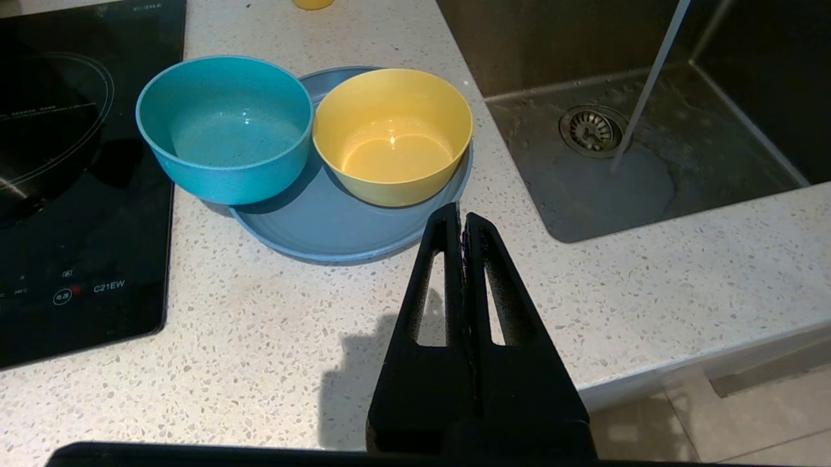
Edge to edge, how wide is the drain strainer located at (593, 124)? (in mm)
To fit around the drain strainer located at (593, 124), the fingers should spread 97mm.
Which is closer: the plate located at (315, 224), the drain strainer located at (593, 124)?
Measured from the camera, the closer of the plate located at (315, 224) and the drain strainer located at (593, 124) is the plate.
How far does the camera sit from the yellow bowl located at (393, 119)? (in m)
The camera is separated from the yellow bowl located at (393, 119) by 0.365m.
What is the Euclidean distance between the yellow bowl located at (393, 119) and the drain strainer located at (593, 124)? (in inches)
The 3D distance between the yellow bowl located at (393, 119) and the drain strainer located at (593, 124) comes to 16.8in.
